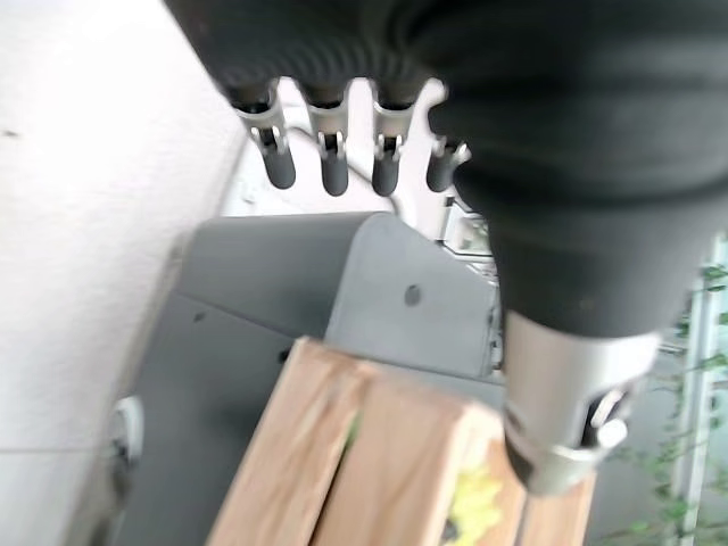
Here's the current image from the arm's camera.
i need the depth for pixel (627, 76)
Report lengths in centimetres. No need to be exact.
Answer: It's roughly 4 centimetres from the lens.
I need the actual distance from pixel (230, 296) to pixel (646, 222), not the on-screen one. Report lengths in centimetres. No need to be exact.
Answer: About 37 centimetres apart.
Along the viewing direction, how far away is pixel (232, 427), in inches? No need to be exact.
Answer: 12 inches.
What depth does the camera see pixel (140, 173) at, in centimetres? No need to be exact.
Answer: It's about 52 centimetres away.
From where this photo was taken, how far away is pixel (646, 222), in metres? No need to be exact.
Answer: 0.05 metres or so.
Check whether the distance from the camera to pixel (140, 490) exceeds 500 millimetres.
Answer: No.
